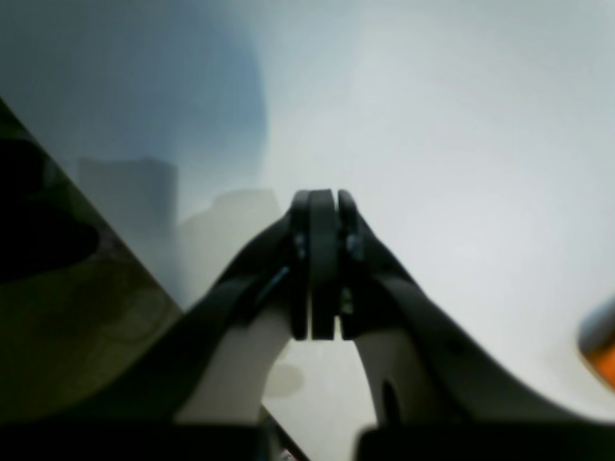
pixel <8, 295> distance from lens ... 93.1 centimetres
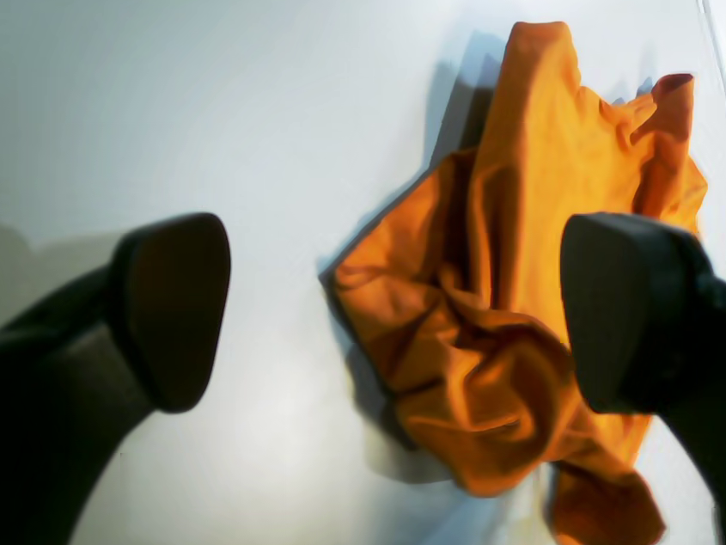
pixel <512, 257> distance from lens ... 24.2 centimetres
